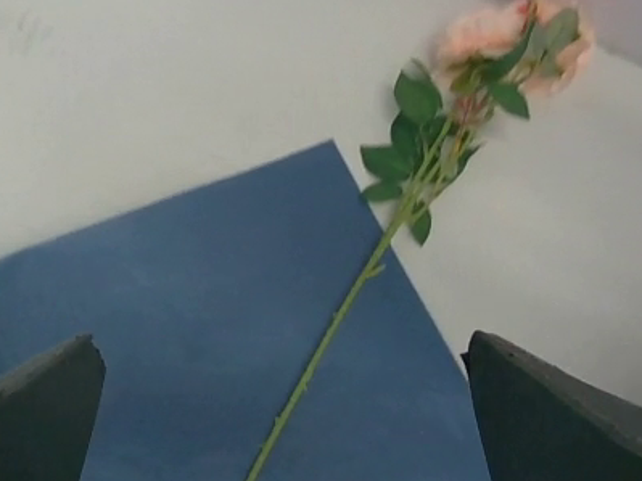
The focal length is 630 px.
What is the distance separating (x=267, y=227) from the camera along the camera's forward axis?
1.452 feet

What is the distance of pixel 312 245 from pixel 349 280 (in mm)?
36

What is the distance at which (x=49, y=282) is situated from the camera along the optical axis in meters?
0.399

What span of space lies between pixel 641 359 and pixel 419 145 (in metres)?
0.226

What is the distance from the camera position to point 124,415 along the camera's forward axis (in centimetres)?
38.3

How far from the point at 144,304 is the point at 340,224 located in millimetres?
149

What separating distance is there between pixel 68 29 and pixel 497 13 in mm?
322

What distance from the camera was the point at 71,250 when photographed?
40.9 cm

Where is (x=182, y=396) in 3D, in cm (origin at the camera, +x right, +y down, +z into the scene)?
(-8.8, 10.0, 39.4)

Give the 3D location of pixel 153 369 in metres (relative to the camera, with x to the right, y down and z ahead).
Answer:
(-0.107, 0.083, 0.395)

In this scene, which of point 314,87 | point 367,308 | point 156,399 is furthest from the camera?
point 314,87

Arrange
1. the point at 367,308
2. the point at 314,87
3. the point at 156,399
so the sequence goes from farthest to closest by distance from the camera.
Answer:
the point at 314,87, the point at 367,308, the point at 156,399

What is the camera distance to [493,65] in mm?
466

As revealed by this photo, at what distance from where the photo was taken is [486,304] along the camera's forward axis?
1.495 feet

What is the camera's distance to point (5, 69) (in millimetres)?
450

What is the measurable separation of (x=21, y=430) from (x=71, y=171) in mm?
364

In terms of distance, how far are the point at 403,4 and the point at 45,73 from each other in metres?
0.289

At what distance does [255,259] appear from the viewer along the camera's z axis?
1.420 feet

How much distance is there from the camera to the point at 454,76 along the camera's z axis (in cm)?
48.9

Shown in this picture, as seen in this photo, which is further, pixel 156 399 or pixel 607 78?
pixel 607 78

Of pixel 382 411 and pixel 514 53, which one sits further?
pixel 514 53

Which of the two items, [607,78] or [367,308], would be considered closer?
[367,308]

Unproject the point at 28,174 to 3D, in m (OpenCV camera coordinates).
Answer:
(-0.202, -0.046, 0.426)
